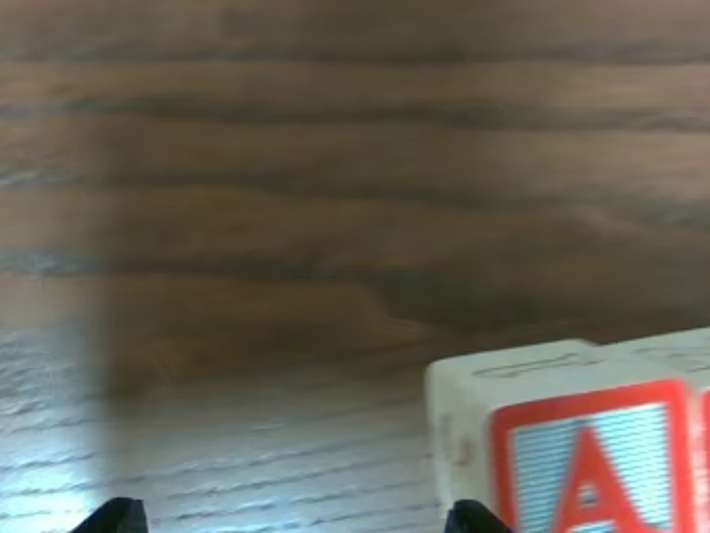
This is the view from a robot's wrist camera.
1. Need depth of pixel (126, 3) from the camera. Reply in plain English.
The distance from the camera to pixel (126, 3) is 10.9 cm.
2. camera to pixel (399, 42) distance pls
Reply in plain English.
In camera coordinates, pixel (399, 42) has a depth of 11.8 cm.
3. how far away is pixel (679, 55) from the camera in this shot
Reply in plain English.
Along the camera's viewing axis, pixel (679, 55) is 12.7 cm out.
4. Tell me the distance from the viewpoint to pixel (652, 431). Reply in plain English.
The depth of pixel (652, 431) is 9.8 cm.
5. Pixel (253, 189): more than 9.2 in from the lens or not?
no
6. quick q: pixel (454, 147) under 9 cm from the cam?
no
